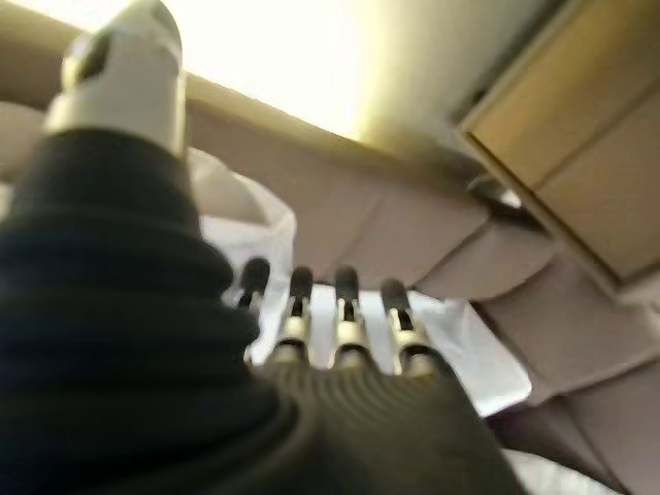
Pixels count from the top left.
Which one is less deep in the scene, the point at 593,121 or the point at 407,149?
the point at 593,121

What is the Euclidean distance between the point at 426,107 and the point at 390,67 in cm?
10.1cm

How far does the point at 537,306 lie from the point of view of this shot in cm?
60.7cm

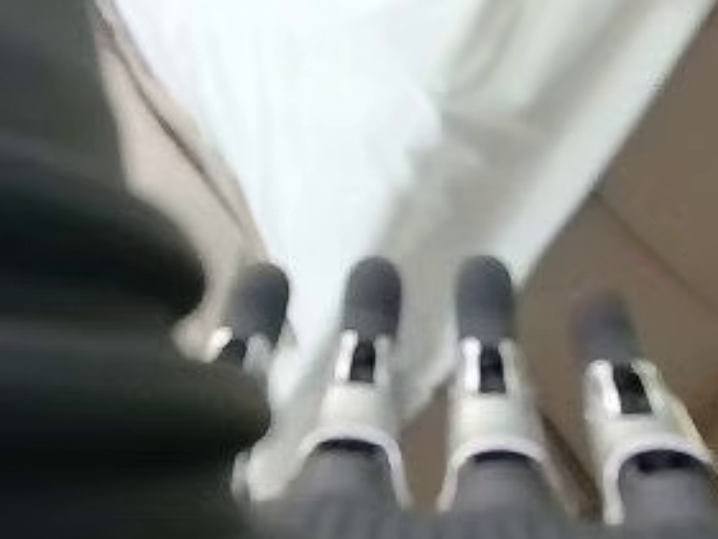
Which one is less deep in the scene, the point at 371,238 or the point at 514,31?
the point at 514,31

What is the Euclidean distance between the point at 371,238 and the point at 435,448 in cm?
29.1cm

How far does the point at 657,60 lie from the point of view of this shot in cm?
51.9cm

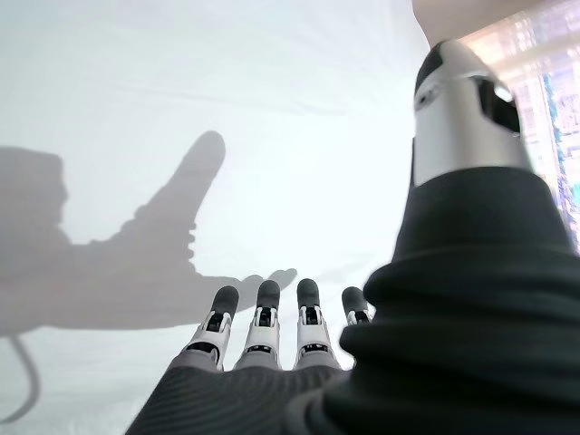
How far does the point at 191,324 lie from the point of view of this shot in cm?
19.1cm

